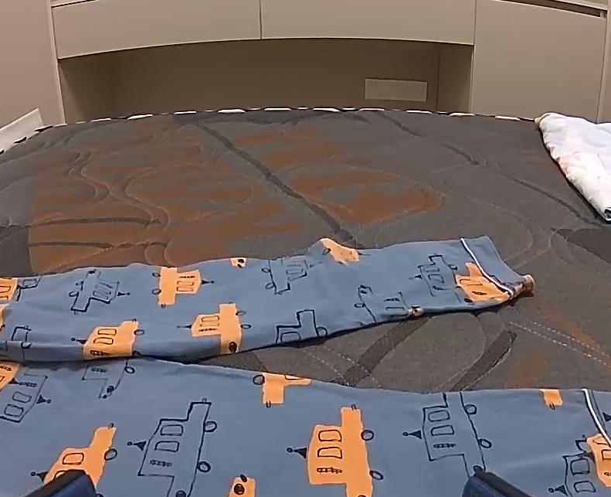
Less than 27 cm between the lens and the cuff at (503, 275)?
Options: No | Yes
No
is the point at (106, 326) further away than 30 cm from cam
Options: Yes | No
Yes
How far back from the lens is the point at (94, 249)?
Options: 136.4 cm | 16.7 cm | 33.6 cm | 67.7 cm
67.7 cm
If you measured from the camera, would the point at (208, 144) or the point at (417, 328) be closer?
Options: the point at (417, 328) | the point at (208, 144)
the point at (417, 328)
